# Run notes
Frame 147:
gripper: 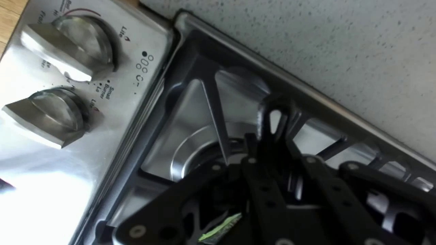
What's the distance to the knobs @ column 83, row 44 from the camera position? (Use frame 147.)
7.2 inches
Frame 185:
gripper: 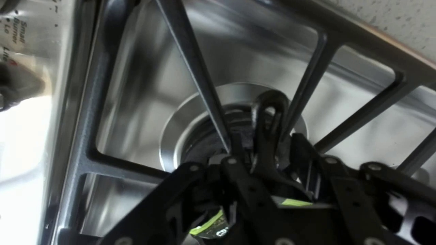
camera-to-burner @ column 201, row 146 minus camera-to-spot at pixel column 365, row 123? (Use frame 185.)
1.4 inches
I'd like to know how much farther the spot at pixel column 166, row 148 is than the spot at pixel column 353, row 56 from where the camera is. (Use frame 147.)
2.0 inches
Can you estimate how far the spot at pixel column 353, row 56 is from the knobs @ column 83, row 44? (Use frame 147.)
9.8 inches
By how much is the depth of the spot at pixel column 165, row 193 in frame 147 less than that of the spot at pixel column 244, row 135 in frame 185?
4.0 inches
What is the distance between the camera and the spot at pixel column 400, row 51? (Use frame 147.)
10.4 inches
